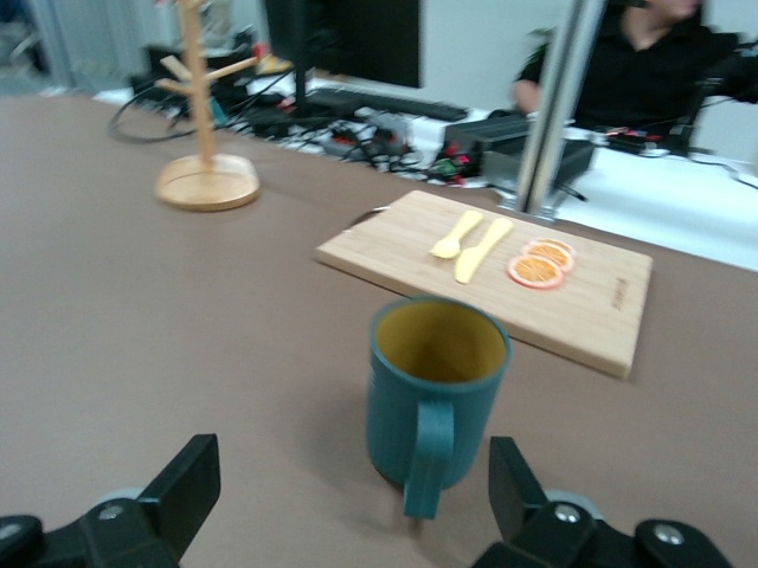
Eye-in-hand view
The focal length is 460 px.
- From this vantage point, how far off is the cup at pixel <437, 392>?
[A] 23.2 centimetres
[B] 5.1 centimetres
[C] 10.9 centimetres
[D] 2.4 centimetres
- A
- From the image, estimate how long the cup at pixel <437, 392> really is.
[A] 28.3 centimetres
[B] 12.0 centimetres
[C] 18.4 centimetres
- B
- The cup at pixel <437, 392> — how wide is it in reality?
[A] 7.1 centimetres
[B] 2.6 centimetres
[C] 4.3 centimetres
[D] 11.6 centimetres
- A
